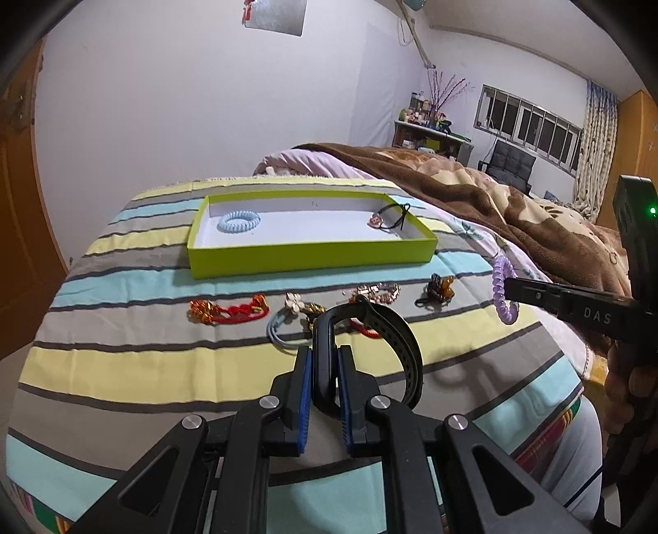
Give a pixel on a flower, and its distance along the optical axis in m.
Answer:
[288,325], 0.201 m

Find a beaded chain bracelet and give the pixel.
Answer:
(376, 293)

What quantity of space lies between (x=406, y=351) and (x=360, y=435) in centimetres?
6.3

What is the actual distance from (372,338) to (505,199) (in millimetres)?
863

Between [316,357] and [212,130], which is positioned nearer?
[316,357]

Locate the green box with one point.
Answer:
(313,257)

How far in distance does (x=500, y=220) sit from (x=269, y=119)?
1339mm

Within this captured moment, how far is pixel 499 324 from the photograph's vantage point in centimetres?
22.9

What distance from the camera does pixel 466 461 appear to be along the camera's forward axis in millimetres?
47

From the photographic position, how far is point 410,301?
0.243 metres

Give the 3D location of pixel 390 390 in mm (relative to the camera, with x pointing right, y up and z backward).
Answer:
(45, -73, -164)

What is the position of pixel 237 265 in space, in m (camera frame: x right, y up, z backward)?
(-0.084, 0.020, -0.230)

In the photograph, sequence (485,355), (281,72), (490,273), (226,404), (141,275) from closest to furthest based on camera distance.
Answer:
1. (226,404)
2. (485,355)
3. (141,275)
4. (490,273)
5. (281,72)

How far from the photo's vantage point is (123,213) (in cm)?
32.8

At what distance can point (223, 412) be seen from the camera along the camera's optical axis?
5.34 inches

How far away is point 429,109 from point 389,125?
1.920ft

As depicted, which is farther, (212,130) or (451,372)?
(212,130)

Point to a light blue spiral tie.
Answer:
(239,221)

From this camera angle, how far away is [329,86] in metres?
1.357

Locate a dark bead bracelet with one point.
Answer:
[438,290]

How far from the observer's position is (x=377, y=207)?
1.306ft

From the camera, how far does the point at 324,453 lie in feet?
0.409

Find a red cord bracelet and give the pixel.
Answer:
(226, 310)
